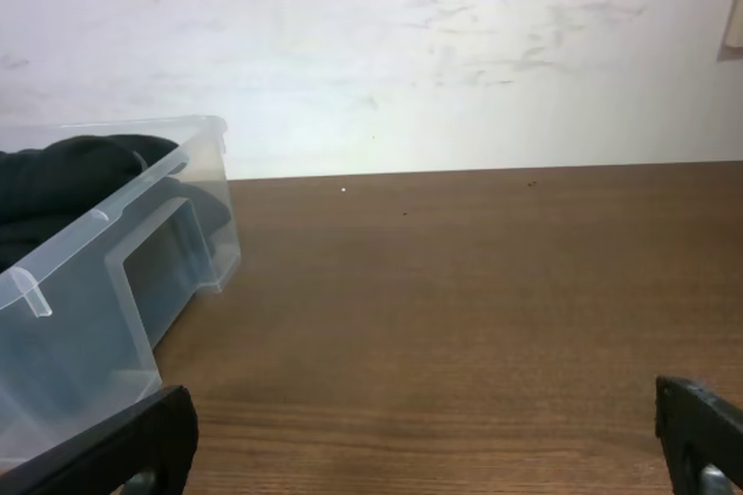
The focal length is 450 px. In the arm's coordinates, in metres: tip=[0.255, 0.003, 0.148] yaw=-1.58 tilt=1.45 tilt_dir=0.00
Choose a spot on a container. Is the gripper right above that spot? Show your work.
Container: at (73, 315)
Going straight down, the gripper lands: below the image
Error right in the image ≈ -0.186 m
Error up in the image ≈ 0.119 m
Image right, in the arm's axes = (cos(yaw), sin(yaw)) = (cos(-1.58), sin(-1.58)) = (-0.009, -1.000)
Image up, in the arm's axes = (-sin(yaw), cos(yaw)) = (1.000, -0.009)
Move = error right × image right + error up × image up = -0.186 × (-0.009, -1.000) + 0.119 × (1.000, -0.009) = (0.121, 0.185) m
Goal = tip + move = (0.255, 0.003) + (0.121, 0.185) = (0.376, 0.188) m
Distance to move = √(0.121² + 0.185²) = 0.221 m
Lined up (within 0.02 m)? 0.221 ≥ 0.02, so no
